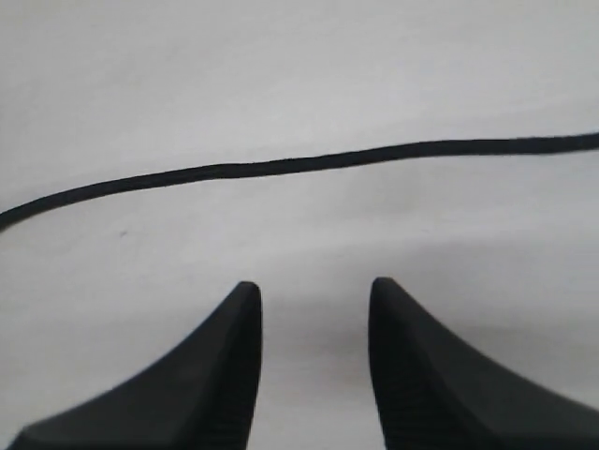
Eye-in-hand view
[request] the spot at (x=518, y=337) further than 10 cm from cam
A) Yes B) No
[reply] A)
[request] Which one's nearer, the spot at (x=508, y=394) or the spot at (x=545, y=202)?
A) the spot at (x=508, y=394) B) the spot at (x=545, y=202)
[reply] A)
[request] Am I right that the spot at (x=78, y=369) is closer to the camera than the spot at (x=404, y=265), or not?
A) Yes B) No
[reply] B)
